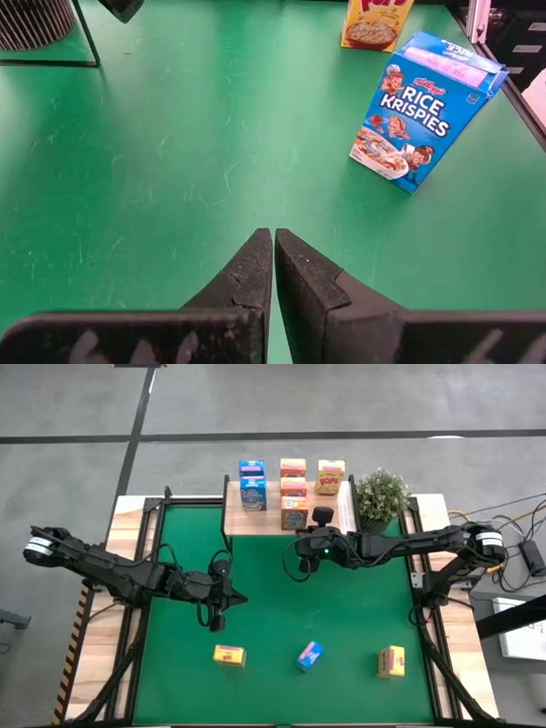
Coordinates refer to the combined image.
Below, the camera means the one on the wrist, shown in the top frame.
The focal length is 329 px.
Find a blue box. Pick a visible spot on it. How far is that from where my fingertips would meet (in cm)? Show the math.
Where the fingertips would meet: pixel (273, 242), depth ≈ 11.0 cm
Blue box: pixel (428, 112), depth ≈ 25.3 cm
Forward = object depth - fingertip depth = 25.3 - 11.0 = 14.3 cm
Right of the fingertips ≈ 13.3 cm
Down from the fingertips ≈ -7.5 cm
Distance = √(forward² + right² + down²) = √(14.3² + 13.3² + (-7.5)²) = 20.9 cm
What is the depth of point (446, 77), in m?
0.229
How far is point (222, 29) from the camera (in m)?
0.477
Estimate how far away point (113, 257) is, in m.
0.271
